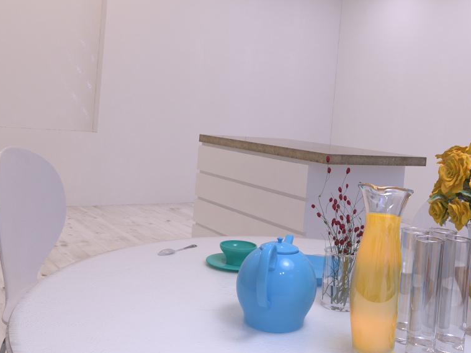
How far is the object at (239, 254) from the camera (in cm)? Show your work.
Edge pixels: (220, 247), (257, 247)
True size ≈ 8.6 cm
Apparent size = 257 − 220 = 37 px
Focal length ≈ 550 px
Depth = focal length × true size ÷ apparent size = 550 × 8.6 ÷ 37 = 127.8 cm
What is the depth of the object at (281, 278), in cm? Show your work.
Edge pixels: (278, 238), (278, 333)
True size ≈ 16.4 cm
Apparent size = 333 − 238 = 95 px
Depth = focal length × true size ÷ apparent size = 550 × 16.4 ÷ 95 = 94.9 cm
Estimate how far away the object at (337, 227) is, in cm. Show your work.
Edge pixels: (327, 155), (327, 307)
True size ≈ 29.6 cm
Apparent size = 307 − 155 = 152 px
Depth = focal length × true size ÷ apparent size = 550 × 29.6 ÷ 152 = 107.1 cm
